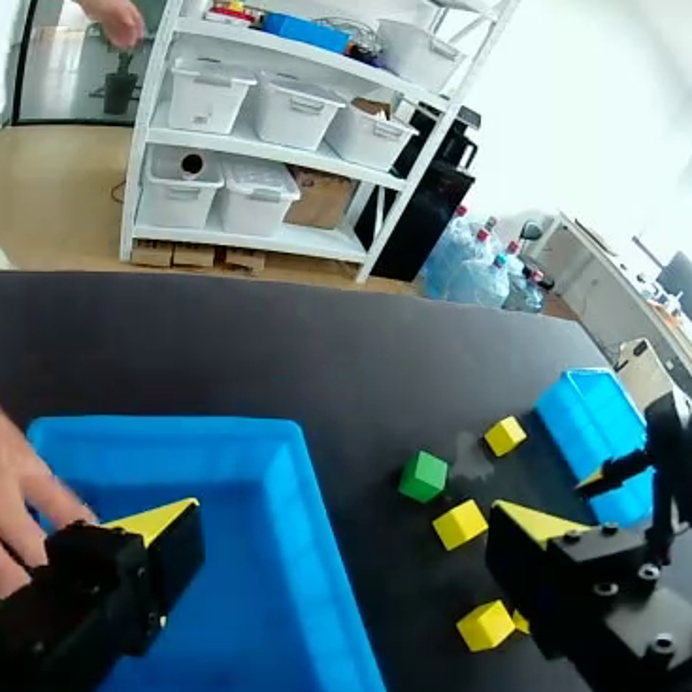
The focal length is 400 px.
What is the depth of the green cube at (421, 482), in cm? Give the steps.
True size ≈ 4.1 cm
Edge pixels: (413, 499), (434, 457)
Apparent size = √((434 - 413)² + (499 - 457)²) = 47 px
Distance from the camera = focal length × true size / apparent size = 400 × 4.1 / 47 = 34.9 cm
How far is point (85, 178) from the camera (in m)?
1.625
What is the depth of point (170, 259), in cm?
145.4
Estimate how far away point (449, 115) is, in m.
1.315
